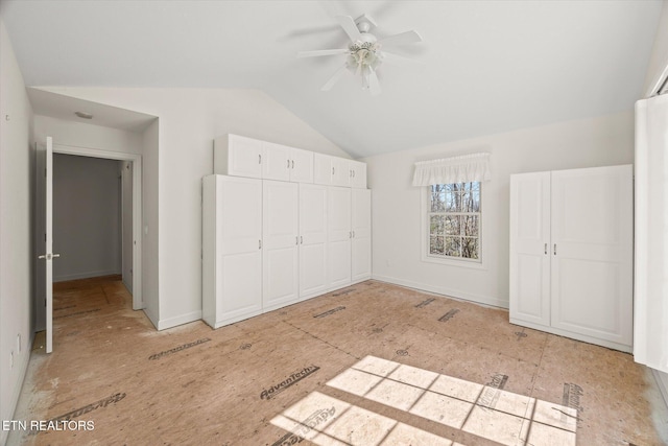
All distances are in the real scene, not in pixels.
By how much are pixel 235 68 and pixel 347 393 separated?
3445 mm

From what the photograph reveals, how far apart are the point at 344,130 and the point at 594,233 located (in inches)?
139

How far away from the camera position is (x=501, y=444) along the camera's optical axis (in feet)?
5.57

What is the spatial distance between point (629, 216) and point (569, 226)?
0.46 m

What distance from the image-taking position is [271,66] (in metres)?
3.34

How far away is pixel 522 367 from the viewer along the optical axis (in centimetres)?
253

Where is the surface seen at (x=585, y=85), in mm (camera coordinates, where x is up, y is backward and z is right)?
(1408, -2910, 2565)

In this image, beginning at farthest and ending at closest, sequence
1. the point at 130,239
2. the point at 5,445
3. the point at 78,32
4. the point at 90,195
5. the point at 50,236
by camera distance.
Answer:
1. the point at 90,195
2. the point at 130,239
3. the point at 50,236
4. the point at 78,32
5. the point at 5,445

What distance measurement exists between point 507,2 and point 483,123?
5.93ft

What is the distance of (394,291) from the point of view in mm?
4750

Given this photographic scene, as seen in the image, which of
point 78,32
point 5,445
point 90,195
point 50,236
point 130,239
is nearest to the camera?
point 5,445

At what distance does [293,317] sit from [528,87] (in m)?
3.81

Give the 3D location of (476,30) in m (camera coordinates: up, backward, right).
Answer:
(1.71, -2.53, 1.27)

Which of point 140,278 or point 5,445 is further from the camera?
point 140,278

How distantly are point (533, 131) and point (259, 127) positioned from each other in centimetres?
373

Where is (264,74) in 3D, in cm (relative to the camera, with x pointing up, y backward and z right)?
(185, -355, -87)

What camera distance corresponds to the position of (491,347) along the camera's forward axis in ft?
9.48

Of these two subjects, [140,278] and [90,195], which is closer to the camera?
[140,278]

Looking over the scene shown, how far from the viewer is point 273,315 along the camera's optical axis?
12.1ft

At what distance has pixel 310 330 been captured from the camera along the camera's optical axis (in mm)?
3281

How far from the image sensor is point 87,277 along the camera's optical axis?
19.1 ft

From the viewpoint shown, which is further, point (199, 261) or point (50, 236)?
point (199, 261)

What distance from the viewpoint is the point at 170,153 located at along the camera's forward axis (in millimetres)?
3373
